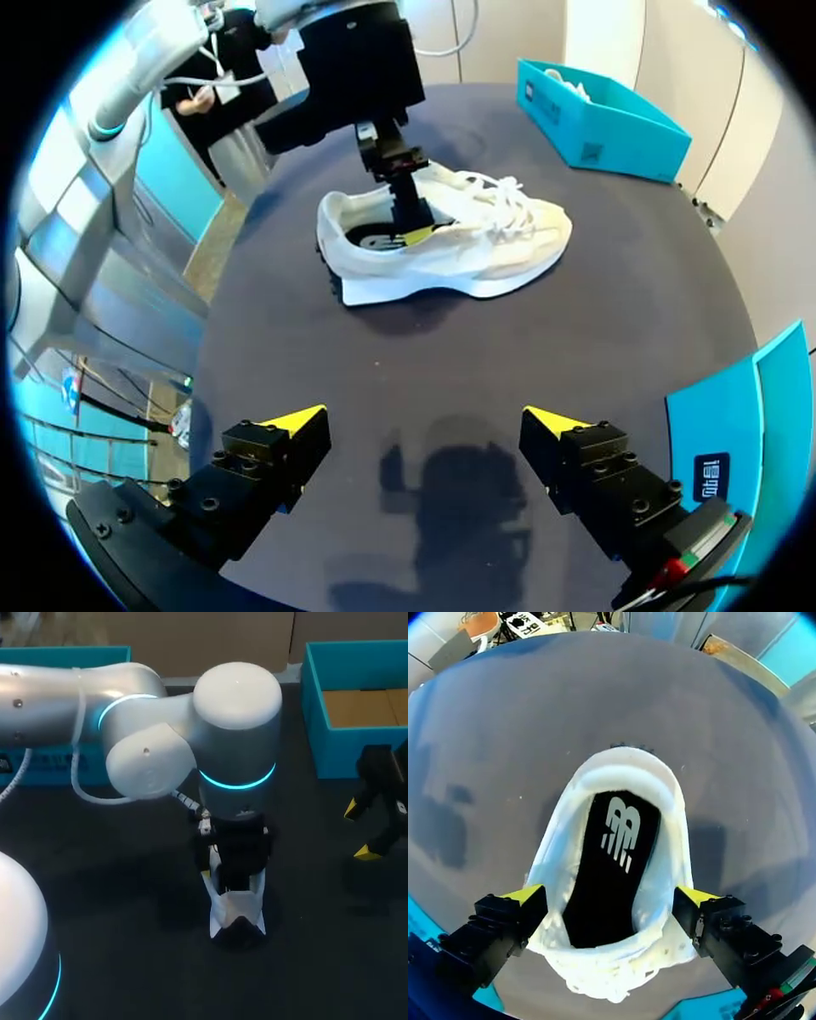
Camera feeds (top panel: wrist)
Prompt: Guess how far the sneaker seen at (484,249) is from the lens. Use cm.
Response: 25.1 centimeters

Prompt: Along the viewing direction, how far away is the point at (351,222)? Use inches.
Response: 11.0 inches

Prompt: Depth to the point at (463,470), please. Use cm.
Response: 22.0 centimeters

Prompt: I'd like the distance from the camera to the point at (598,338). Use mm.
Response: 256 millimeters

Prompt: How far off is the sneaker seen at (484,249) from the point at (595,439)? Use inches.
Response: 8.2 inches

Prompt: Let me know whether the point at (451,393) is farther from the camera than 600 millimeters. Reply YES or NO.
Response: NO

